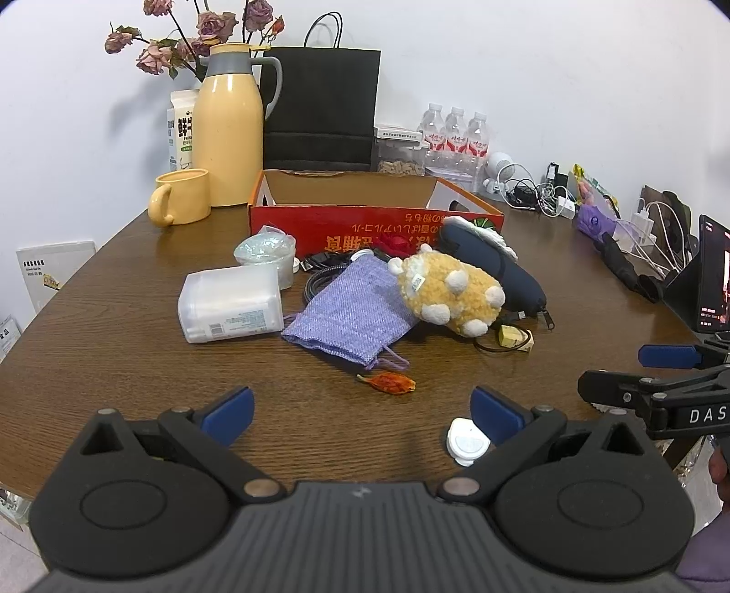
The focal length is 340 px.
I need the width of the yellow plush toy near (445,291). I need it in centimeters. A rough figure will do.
Best guess: 5 cm.
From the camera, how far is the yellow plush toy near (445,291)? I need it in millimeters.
251 mm, roughly.
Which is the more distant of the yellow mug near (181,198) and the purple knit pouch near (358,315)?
My answer is the yellow mug.
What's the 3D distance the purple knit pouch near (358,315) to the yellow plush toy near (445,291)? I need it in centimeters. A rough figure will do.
Approximately 7 cm.
